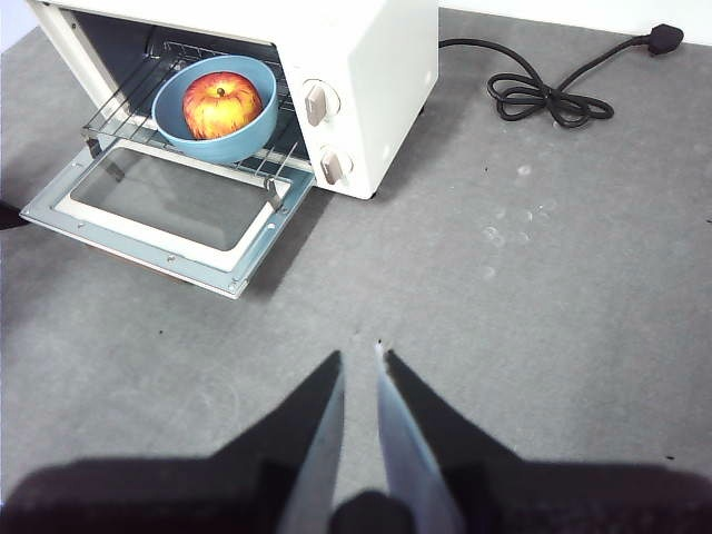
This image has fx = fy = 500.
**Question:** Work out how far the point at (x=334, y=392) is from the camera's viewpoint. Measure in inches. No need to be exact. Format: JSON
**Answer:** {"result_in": 4}

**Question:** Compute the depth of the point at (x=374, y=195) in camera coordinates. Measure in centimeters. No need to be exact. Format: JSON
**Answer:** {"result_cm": 56}

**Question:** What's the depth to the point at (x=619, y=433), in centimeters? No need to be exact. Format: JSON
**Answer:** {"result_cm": 40}

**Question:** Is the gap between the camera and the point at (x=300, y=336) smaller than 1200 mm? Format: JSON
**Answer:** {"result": true}

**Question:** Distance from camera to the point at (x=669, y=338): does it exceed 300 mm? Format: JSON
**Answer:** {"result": true}

